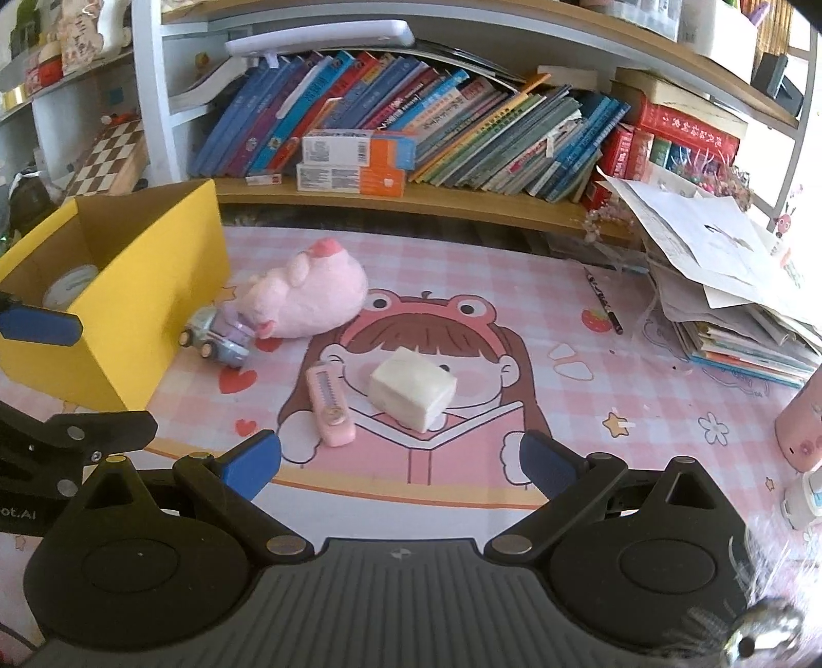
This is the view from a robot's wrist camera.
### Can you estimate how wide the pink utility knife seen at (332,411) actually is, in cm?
2.6 centimetres

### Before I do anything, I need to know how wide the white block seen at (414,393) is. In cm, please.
5.8 centimetres

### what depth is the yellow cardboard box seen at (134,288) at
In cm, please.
24.3 centimetres

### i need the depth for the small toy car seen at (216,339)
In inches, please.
10.8 inches

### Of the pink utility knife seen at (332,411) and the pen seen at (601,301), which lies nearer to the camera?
the pink utility knife

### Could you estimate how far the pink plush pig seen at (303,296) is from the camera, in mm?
300 millimetres

